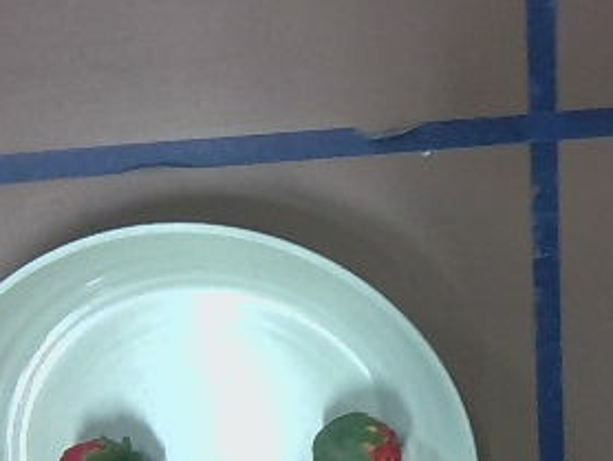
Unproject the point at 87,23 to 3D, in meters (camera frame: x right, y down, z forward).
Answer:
(-0.070, -0.067, 0.357)

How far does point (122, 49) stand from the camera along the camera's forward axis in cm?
35.7

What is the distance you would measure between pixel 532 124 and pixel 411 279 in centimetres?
6.9

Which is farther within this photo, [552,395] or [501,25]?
[552,395]

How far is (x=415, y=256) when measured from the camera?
36.5cm

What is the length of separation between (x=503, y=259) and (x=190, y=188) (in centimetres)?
11.2

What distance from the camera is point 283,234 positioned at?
14.48 inches

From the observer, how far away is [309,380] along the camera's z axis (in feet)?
1.23

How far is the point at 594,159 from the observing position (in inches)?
13.77

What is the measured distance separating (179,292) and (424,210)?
0.293 ft

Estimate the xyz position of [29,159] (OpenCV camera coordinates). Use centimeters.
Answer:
(-9.3, -2.3, 37.0)

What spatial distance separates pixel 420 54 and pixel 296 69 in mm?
41

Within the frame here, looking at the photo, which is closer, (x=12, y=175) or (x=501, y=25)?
(x=501, y=25)

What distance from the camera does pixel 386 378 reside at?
365mm

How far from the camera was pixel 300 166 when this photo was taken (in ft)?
1.18

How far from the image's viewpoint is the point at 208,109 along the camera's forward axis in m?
0.36

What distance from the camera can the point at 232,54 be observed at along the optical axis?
354 millimetres

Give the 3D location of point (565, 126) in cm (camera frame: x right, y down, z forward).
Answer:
(8.8, -3.6, 34.8)

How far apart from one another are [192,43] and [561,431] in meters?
0.19

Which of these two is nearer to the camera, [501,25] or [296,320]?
[501,25]

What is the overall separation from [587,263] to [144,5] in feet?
0.57
